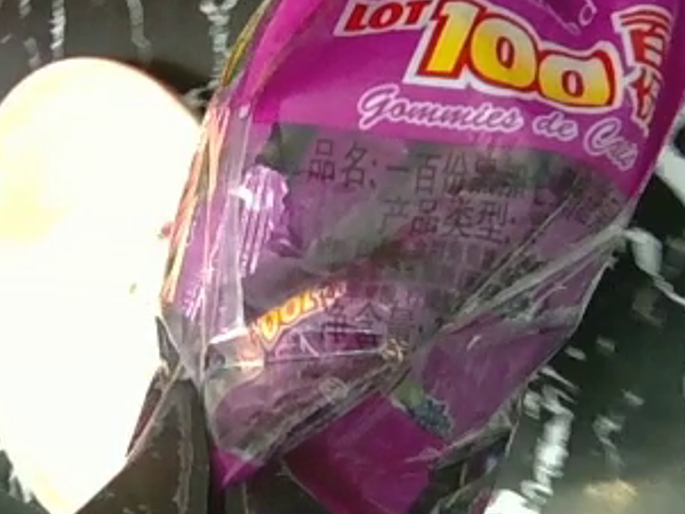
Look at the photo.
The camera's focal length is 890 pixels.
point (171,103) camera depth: 31 cm
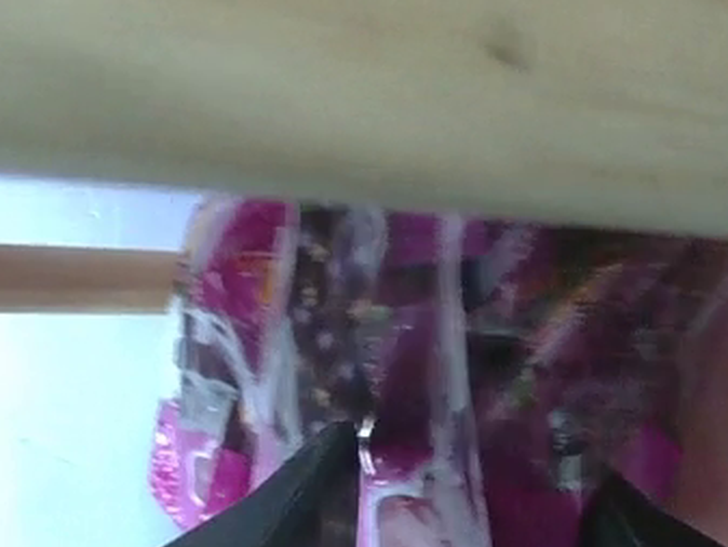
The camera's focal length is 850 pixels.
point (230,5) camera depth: 4 cm
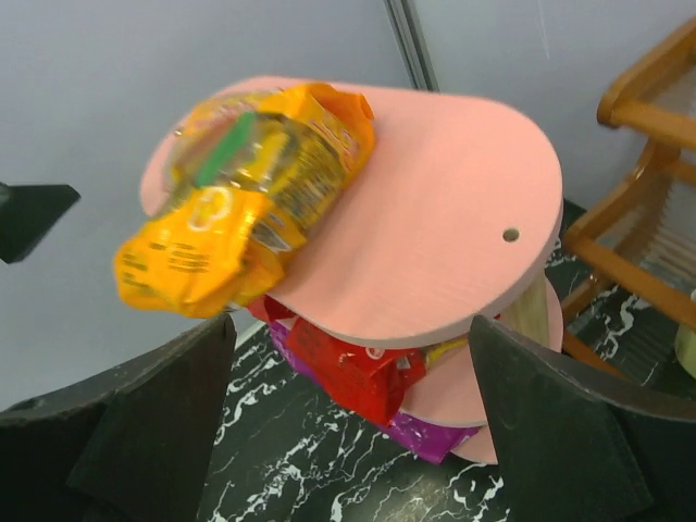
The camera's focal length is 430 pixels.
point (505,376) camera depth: 11 cm
